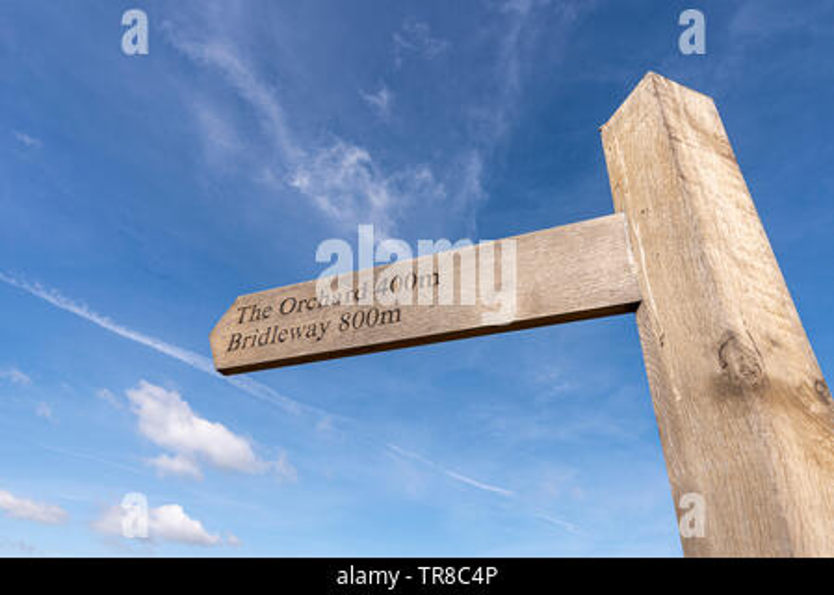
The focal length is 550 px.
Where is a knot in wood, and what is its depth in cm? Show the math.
Location: (740, 363)
Endpoints: (725, 335), (756, 387)
Span in pixels = sqrt((756 - 725)^2 + (387 - 335)^2) = 61 px
Physical span: about 4.5 cm
Depth = focal length * physical span / span in pixels = 550 * 4.5 / 61 = 40.6 cm
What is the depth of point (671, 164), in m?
0.50
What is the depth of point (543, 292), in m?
0.52
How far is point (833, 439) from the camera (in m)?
0.40
